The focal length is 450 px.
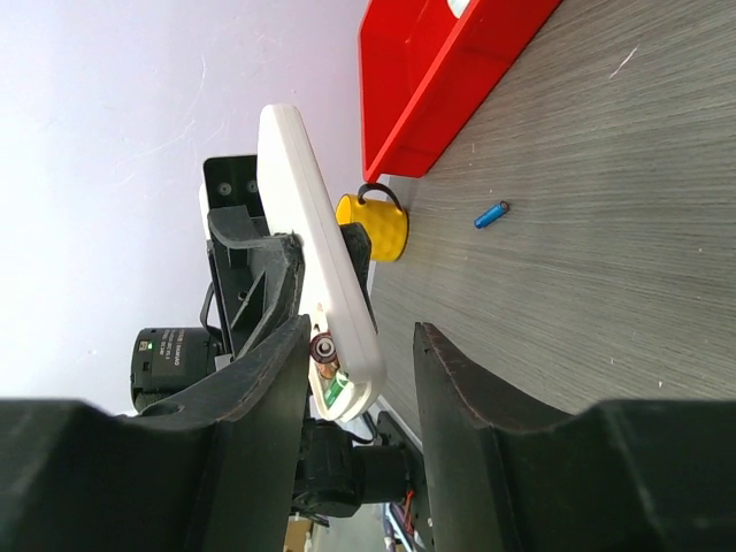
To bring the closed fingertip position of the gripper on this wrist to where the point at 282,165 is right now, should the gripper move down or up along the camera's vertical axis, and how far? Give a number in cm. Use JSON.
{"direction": "up", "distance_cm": 6.1}

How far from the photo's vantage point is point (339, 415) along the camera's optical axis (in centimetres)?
16.7

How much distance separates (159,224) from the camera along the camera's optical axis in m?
0.662

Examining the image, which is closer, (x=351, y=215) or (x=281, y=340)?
(x=281, y=340)

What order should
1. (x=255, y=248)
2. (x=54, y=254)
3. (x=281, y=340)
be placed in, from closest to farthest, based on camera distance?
1. (x=281, y=340)
2. (x=255, y=248)
3. (x=54, y=254)

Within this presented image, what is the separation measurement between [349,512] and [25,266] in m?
0.549

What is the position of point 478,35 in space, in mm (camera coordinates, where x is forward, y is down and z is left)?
(379, -204, -93)

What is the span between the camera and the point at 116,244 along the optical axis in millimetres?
650

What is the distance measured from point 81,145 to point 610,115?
0.646 metres

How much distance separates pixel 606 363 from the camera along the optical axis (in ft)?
0.950

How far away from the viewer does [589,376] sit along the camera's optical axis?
0.301m

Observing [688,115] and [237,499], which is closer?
[237,499]

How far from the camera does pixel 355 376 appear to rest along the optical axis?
14.3cm

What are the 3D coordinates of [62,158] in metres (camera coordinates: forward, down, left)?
(0.611, -0.161, 0.421)

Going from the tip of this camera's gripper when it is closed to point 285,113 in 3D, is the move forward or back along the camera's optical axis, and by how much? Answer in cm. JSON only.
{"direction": "forward", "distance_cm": 3.3}

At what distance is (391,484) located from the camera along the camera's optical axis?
491 mm

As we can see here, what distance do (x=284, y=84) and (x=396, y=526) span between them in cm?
62.9

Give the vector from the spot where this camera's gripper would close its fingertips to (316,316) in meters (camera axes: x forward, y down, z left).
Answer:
(0.013, -0.003, 0.016)

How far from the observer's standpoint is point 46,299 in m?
0.636

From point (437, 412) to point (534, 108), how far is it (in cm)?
36.2

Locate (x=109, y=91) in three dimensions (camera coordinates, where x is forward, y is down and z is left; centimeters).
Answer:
(61.4, -25.3, 35.8)

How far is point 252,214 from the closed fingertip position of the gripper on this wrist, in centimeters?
17.5

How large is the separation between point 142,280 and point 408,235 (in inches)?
15.83

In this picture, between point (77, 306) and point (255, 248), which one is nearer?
point (255, 248)

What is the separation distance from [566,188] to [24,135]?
669 millimetres

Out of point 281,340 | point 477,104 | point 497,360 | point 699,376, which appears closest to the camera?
point 281,340

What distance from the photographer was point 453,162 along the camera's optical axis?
0.513 m
